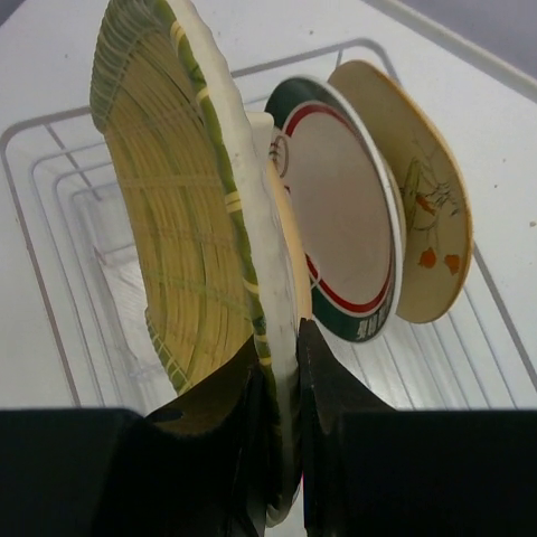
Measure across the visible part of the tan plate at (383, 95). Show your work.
Actual span: about 15.8 cm
Edges: (378, 70), (448, 308)
Span in pixels = sqrt((448 - 378)^2 + (308 - 70)^2) = 248 px
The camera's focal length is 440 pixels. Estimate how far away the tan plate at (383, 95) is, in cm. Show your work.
Distance from the camera = focal length * actual span / span in pixels = 440 * 15.8 / 248 = 28.0 cm
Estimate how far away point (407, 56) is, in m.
0.509
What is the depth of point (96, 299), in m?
0.396
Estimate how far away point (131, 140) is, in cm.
21.3
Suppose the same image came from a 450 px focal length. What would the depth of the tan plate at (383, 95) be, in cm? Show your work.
Distance from the camera = focal length * actual span / span in pixels = 450 * 15.8 / 248 = 28.7 cm
